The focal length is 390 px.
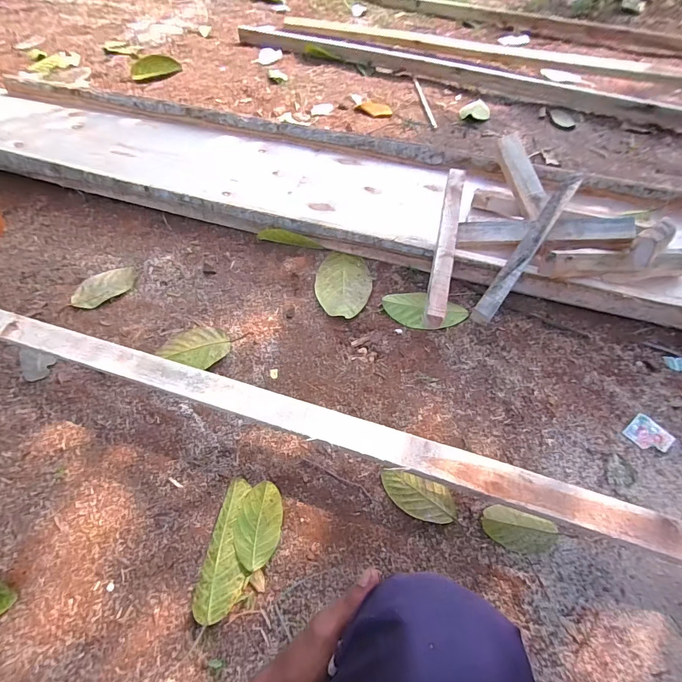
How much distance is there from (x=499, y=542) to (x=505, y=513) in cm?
4.9

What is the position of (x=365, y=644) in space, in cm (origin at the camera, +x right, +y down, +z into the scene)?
(1.7, 21.6, 27.1)

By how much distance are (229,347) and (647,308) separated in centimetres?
94.0

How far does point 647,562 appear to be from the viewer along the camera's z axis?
0.639m

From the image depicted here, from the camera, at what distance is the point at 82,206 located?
3.699 feet

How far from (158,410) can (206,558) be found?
11.99 inches

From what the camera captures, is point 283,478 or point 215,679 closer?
point 215,679

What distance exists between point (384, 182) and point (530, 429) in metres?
0.819

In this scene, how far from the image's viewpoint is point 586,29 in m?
2.086

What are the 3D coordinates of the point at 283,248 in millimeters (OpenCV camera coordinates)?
(-155, -246, 1036)

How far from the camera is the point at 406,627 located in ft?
0.851

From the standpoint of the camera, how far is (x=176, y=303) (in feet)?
3.068

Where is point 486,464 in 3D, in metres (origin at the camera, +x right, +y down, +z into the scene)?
(0.231, 0.198, 0.625)

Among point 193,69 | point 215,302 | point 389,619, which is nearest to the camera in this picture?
point 389,619

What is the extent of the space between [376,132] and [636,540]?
4.533 ft

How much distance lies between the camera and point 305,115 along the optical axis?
4.938 ft

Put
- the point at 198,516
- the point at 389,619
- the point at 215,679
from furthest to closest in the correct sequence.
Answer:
the point at 198,516 → the point at 215,679 → the point at 389,619

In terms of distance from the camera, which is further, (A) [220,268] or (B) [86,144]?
(B) [86,144]

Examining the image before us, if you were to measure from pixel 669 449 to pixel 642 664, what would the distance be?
1.223 feet

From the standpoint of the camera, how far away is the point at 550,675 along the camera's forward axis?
0.552m

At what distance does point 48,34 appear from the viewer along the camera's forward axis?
201.9 centimetres

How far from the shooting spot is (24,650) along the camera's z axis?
54.5 cm

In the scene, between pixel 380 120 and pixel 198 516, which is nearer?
pixel 198 516
